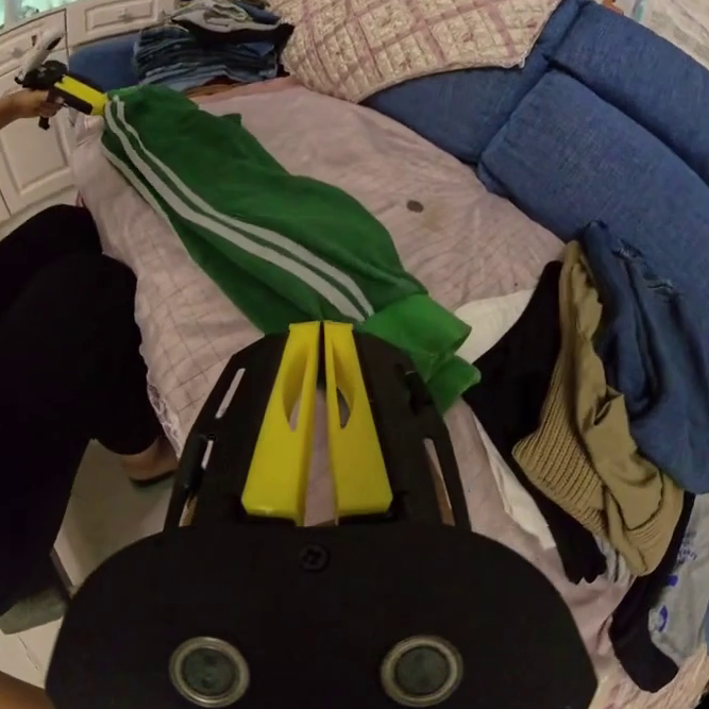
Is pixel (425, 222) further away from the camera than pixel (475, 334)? Yes.
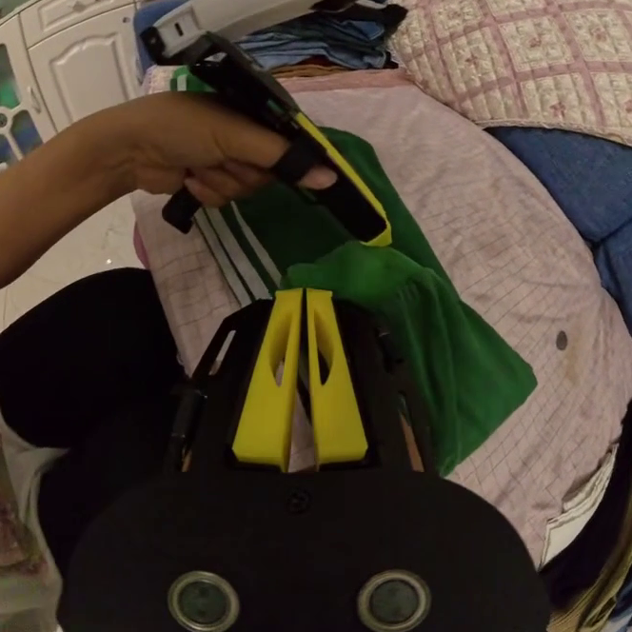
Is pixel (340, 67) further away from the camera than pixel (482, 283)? Yes.
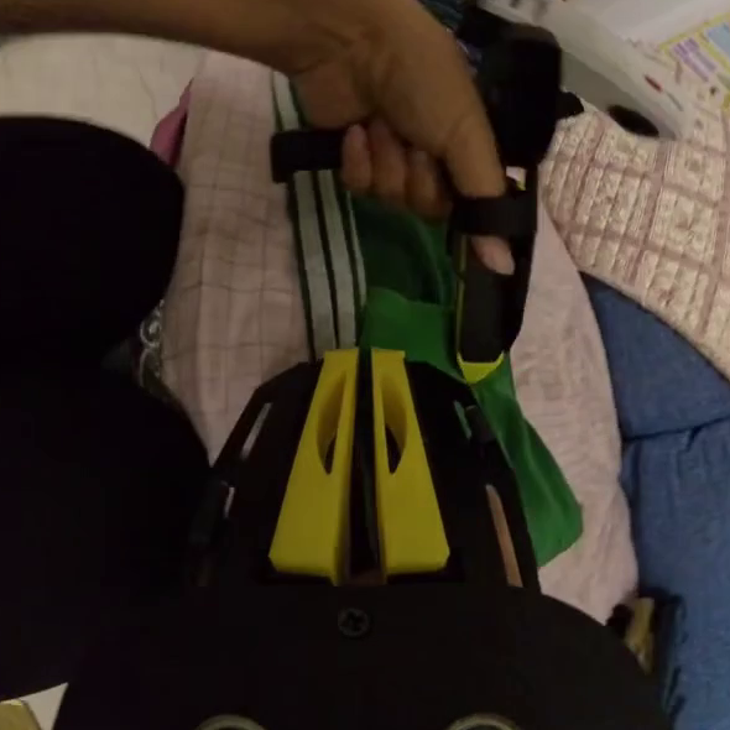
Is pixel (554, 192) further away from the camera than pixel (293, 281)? Yes.
